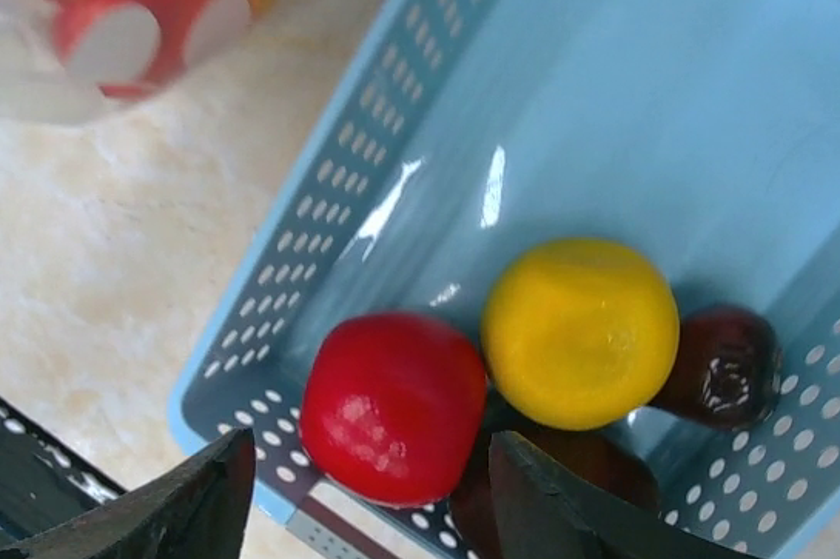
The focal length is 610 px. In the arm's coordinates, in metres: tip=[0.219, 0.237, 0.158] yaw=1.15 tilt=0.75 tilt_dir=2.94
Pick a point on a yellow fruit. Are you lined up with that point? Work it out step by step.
Yellow fruit: pixel (581, 317)
Spot straight below the gripper: (415, 375)
Offset right in the picture ≈ 0.059 m
Offset up in the picture ≈ 0.022 m
Picture right, in the arm's axes = (cos(yaw), sin(yaw)) = (cos(1.15), sin(1.15)) = (0.408, 0.913)
Picture up, in the arm's axes = (-sin(yaw), cos(yaw)) = (-0.913, 0.408)
Move = offset right * picture right + offset up * picture up = 0.059 * (0.408, 0.913) + 0.022 * (-0.913, 0.408) = (0.004, 0.063) m
New position = tip + move = (0.219, 0.237) + (0.004, 0.063) = (0.223, 0.300) m
Distance to move = sqrt(0.004^2 + 0.063^2) = 0.063 m
Lined up (within 0.02 m)? 0.063 >= 0.02, so no
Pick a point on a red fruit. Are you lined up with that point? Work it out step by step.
Red fruit: pixel (393, 402)
Spot straight below the gripper: (415, 375)
Offset right in the picture ≈ -0.008 m
Offset up in the picture ≈ -0.010 m
Picture right, in the arm's axes = (cos(yaw), sin(yaw)) = (cos(1.15), sin(1.15)) = (0.408, 0.913)
Picture up, in the arm's axes = (-sin(yaw), cos(yaw)) = (-0.913, 0.408)
Move = offset right * picture right + offset up * picture up = -0.008 * (0.408, 0.913) + (-0.010) * (-0.913, 0.408) = (0.006, -0.011) m
New position = tip + move = (0.219, 0.237) + (0.006, -0.011) = (0.225, 0.226) m
Distance to move = sqrt(0.006^2 + (-0.011)^2) = 0.013 m
Lined up (within 0.02 m)? 0.013 < 0.02, so yes
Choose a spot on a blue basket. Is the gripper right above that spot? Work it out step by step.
Blue basket: pixel (691, 120)
Spot straight below the gripper: (415, 375)
Offset right in the picture ≈ 0.106 m
Offset up in the picture ≈ 0.102 m
Picture right, in the arm's axes = (cos(yaw), sin(yaw)) = (cos(1.15), sin(1.15)) = (0.408, 0.913)
Picture up, in the arm's axes = (-sin(yaw), cos(yaw)) = (-0.913, 0.408)
Move = offset right * picture right + offset up * picture up = 0.106 * (0.408, 0.913) + 0.102 * (-0.913, 0.408) = (-0.050, 0.138) m
New position = tip + move = (0.219, 0.237) + (-0.050, 0.138) = (0.169, 0.375) m
Distance to move = sqrt((-0.050)^2 + 0.138^2) = 0.147 m
Lined up (within 0.02 m)? 0.147 >= 0.02, so no
